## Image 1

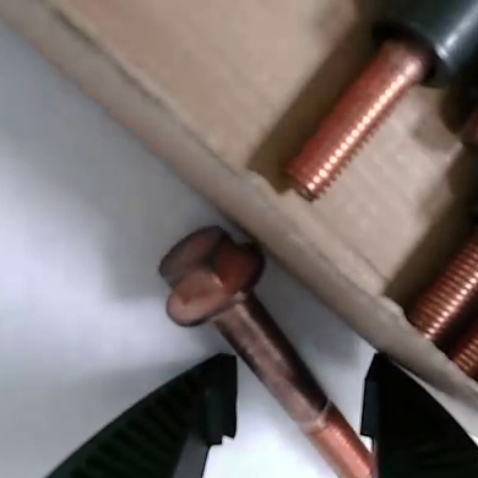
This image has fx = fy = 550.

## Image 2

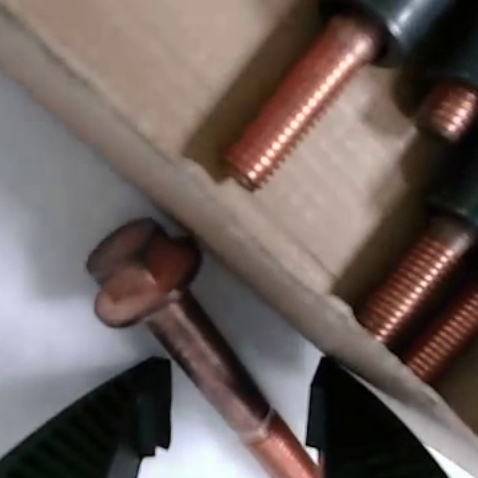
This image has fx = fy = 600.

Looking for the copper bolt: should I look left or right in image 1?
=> right
